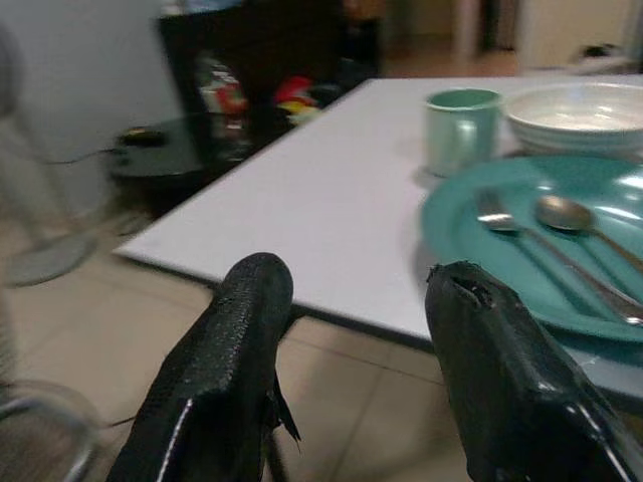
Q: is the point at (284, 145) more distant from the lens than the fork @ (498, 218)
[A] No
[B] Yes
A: B
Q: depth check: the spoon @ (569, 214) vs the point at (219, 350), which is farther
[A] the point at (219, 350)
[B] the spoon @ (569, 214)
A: B
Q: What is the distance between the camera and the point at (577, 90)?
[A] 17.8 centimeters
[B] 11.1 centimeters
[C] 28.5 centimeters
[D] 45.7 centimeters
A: D
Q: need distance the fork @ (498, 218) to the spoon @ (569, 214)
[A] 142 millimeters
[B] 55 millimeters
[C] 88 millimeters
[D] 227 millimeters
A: B
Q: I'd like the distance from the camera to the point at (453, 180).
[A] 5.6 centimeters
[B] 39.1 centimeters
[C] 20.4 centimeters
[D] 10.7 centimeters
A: B
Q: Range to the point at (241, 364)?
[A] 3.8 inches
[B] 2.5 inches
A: B
